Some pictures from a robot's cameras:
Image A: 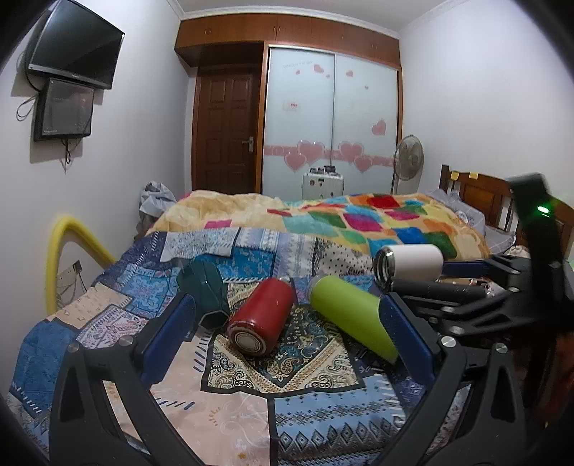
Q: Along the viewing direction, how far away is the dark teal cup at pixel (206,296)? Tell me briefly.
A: I'd say 27.3 cm.
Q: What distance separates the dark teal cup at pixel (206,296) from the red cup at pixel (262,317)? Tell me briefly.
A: Around 8.9 cm, point to point.
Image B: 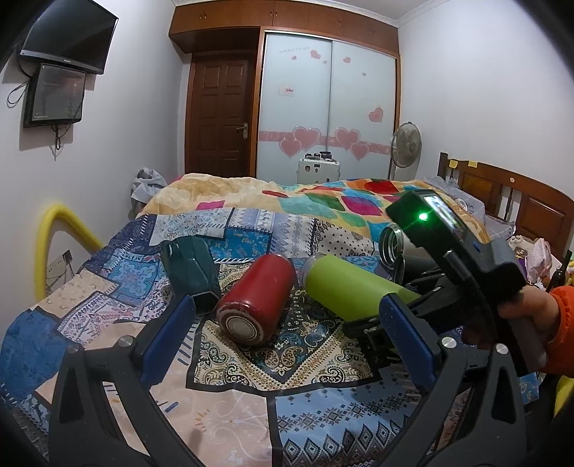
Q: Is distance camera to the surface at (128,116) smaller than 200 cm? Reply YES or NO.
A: YES
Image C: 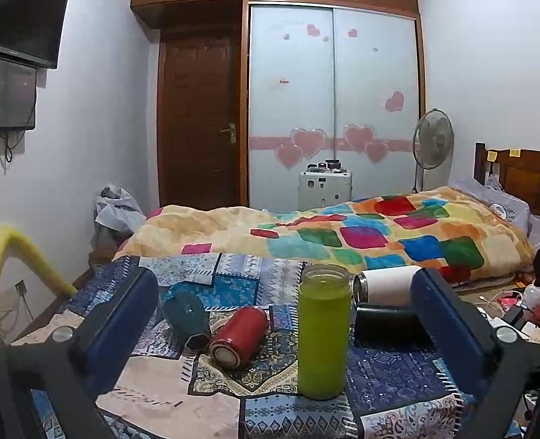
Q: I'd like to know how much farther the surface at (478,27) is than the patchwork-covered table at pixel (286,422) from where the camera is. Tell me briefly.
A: 103.8 cm.
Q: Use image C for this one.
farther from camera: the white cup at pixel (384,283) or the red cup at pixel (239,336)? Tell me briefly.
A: The white cup lies farther out.
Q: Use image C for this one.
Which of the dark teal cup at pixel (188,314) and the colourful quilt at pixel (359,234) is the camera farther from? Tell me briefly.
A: My answer is the colourful quilt.
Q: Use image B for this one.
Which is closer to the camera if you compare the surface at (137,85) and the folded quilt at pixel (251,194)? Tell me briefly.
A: Closer: the folded quilt at pixel (251,194)
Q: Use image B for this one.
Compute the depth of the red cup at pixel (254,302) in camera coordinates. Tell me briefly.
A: Its depth is about 19.4 cm.
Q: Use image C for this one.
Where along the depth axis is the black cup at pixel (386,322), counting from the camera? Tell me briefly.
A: Roughly 44.4 cm from the viewpoint.
